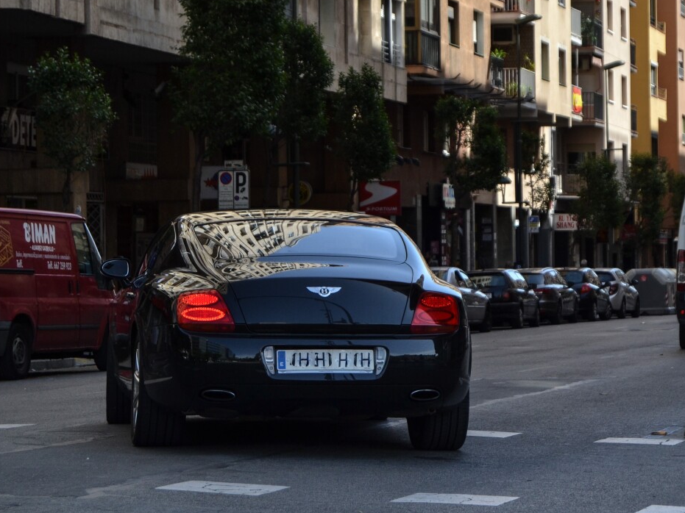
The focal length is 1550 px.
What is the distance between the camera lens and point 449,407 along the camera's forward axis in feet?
30.2

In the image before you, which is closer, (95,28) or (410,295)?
(410,295)

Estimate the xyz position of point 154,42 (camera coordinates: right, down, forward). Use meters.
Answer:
(-3.67, -4.19, 30.59)

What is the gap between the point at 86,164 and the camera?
85.2 ft

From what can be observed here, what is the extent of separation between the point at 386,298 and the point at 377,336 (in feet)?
0.79

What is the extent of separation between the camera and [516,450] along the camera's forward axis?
32.2 ft

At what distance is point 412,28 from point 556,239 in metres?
24.4

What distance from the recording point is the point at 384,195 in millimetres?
38078

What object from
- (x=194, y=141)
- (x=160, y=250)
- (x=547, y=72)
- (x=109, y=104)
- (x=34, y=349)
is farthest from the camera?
(x=547, y=72)

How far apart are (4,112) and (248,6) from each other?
5705 mm

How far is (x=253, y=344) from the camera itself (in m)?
8.74

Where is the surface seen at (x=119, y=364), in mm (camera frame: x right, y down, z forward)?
(-1524, 737, 10688)

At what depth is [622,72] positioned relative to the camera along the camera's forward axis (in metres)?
73.7

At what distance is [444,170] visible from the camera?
45.9 metres

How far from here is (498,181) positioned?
44.8 meters

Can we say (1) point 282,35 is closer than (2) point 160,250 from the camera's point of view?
No

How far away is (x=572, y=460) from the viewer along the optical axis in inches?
366

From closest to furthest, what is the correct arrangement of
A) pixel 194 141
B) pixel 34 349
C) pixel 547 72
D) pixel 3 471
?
pixel 3 471 → pixel 34 349 → pixel 194 141 → pixel 547 72

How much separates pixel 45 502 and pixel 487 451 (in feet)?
10.7

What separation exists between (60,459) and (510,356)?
13652mm

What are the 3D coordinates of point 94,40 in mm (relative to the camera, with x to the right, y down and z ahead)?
(-4628, -4046, 29186)

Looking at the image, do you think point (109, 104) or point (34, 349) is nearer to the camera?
point (34, 349)

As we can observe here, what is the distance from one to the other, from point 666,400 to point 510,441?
387 centimetres
